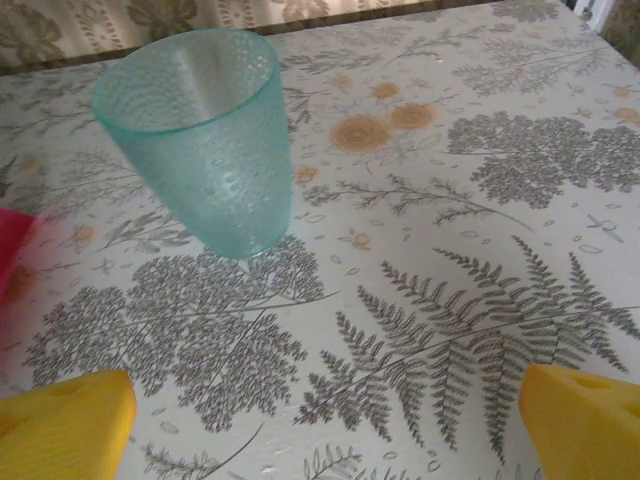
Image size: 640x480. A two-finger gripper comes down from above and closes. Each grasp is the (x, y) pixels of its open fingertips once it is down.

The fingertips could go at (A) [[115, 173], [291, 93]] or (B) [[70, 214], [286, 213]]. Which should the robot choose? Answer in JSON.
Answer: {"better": "A", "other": "slips"}

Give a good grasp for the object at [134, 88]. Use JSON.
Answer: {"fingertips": [[113, 166], [299, 102]]}

